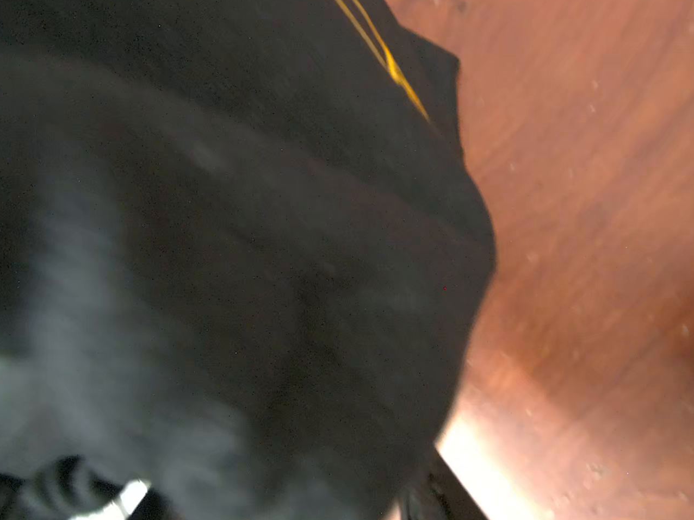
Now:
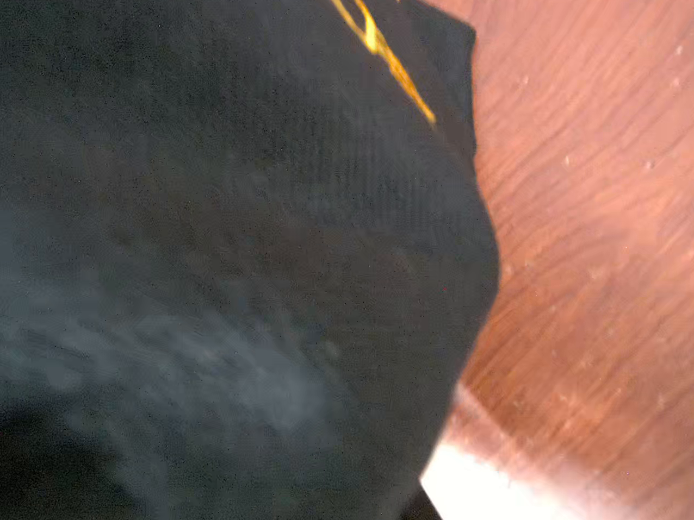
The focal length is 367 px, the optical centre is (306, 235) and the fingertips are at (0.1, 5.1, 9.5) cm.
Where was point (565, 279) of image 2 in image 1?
[509, 261]
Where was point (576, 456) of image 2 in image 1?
[514, 401]
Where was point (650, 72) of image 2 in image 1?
[574, 100]
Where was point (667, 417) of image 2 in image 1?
[580, 367]
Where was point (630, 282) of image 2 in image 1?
[556, 264]
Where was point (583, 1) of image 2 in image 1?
[526, 40]
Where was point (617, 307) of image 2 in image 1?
[546, 283]
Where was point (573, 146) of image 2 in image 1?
[516, 155]
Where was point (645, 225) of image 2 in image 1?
[568, 219]
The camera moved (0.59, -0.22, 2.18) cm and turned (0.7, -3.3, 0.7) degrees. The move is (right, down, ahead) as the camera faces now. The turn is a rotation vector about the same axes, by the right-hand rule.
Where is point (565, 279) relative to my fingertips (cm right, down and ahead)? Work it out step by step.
Match in image 1: (509, 261)
Lens distortion: small
Corrected for the turn = (509, 261) rotated by (-0.7, 3.3, -0.7) degrees = (538, 264)
Parallax in x = 538 - 565 = -27 px
Pixels from centre = 538 - 306 = 232 px
Depth = (focal length · move right - pixels from centre · move ahead) / parallax = (367 · 0.59 - 232 · 2.18) / (-27) = (216.53 - 505.76) / (-27) = -289.23 / (-27) = 10.7 cm
Right of the camera = (x - centre x) · depth / focal length = (565 - 306) · 10.7 / 367 = 7.6 cm
Down from the camera = (y - centre y) · depth / focal length = (279 - 235) · 10.7 / 367 = 1.3 cm
Offset = (right, down, depth) - fingertips = (7.6, 1.3, 10.7) - (0.1, 5.1, 9.5) = (7.5, -3.8, 1.2) cm
Between the fingers? no
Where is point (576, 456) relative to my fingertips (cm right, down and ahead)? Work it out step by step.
Match in image 1: (514, 401)
Lens distortion: small
Corrected for the turn = (514, 401) rotated by (-0.7, 3.3, -0.7) degrees = (546, 410)
Parallax in y = 410 - 456 = -46 px
Pixels from centre = 410 - 235 = 175 px
Depth = (focal length · move down - pixels from centre · move ahead) / parallax = (367 · (-0.22) - 175 · 2.18) / (-46) = (-80.74 - 381.5) / (-46) = -462.24 / (-46) = 10.0 cm
Right of the camera ≈ 7.4 cm
Down from the camera ≈ 5.6 cm
Offset = (right, down, depth) - fingertips = (7.4, 5.6, 10.0) - (0.1, 5.1, 9.5) = (7.3, 0.5, 0.5) cm
Between the fingers? no
